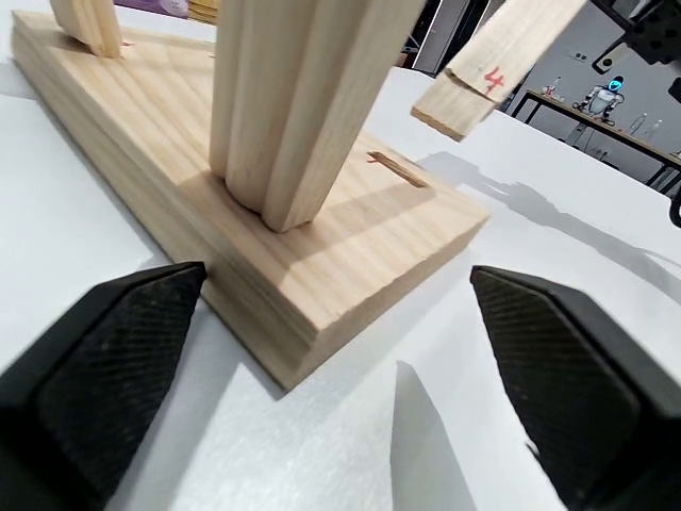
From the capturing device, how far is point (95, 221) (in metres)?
0.12

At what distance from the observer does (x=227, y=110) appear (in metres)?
0.10

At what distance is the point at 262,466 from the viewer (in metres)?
0.08

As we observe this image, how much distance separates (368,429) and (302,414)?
0.069 feet

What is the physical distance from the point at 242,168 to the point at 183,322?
1.88 inches

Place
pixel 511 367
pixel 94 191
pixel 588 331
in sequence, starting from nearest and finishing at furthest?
pixel 588 331 → pixel 511 367 → pixel 94 191

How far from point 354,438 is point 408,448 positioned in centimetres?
1.7

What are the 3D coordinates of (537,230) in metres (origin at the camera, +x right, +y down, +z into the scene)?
(0.165, -0.028, 0.269)

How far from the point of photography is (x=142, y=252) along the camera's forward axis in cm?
12.1

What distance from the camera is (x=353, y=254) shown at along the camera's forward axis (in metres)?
0.10

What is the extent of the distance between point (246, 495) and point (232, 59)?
0.363 feet

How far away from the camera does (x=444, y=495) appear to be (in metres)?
0.09

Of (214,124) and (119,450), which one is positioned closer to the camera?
(119,450)

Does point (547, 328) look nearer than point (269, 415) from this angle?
Yes

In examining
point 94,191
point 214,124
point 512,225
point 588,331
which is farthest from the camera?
point 512,225

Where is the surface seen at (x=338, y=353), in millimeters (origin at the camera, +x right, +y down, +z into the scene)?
(0, 32, 115)

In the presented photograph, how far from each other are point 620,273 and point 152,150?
0.33 m

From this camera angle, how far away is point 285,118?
83 millimetres

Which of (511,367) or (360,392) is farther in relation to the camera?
(360,392)

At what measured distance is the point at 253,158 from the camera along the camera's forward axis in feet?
0.30

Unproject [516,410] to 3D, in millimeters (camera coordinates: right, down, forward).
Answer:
(42, 35, 76)

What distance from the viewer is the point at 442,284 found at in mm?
170

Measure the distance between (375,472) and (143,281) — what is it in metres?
0.08
